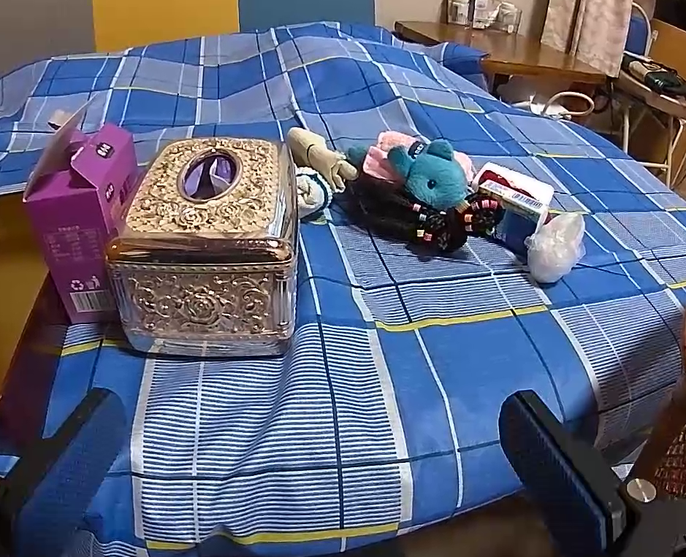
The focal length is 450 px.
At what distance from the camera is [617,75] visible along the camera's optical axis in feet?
4.702

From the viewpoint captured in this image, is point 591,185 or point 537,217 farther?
point 591,185

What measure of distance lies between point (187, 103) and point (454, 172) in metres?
0.542

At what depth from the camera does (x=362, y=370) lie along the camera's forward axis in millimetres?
309

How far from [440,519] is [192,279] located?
227 mm

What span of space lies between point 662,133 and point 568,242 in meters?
1.951

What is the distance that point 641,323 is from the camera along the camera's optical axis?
14.55 inches

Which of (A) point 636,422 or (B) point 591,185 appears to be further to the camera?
(B) point 591,185

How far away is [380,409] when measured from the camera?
28.9 cm

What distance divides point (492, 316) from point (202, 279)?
237 mm

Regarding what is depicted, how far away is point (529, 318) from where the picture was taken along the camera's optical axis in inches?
14.43

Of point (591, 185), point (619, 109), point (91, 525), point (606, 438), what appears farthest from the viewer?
point (619, 109)

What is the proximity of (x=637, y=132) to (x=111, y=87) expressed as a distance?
2.239 m

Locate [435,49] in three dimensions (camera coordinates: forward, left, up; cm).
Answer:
(111.2, -26.4, 62.9)

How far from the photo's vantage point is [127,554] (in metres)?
0.221

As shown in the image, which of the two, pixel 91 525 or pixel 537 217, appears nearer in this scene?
pixel 91 525

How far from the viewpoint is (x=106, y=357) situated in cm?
29.1

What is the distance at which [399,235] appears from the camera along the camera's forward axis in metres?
0.450

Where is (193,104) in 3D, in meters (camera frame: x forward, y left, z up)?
(0.745, 0.269, 0.317)

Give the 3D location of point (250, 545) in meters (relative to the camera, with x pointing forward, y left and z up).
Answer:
(0.240, 0.054, -0.167)

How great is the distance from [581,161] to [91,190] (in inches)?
26.97

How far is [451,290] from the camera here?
38.7cm

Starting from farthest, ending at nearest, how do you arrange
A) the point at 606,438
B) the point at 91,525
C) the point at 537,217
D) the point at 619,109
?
the point at 619,109, the point at 537,217, the point at 606,438, the point at 91,525
